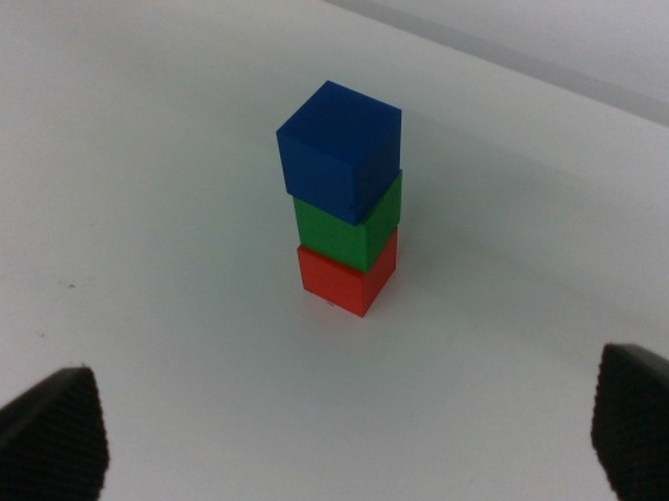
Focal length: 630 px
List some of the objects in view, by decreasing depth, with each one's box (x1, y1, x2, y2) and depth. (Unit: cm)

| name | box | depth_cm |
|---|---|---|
| red cube | [297, 231, 397, 317] | 42.1 |
| green cube | [294, 173, 401, 273] | 38.4 |
| blue cube | [276, 82, 401, 224] | 33.1 |

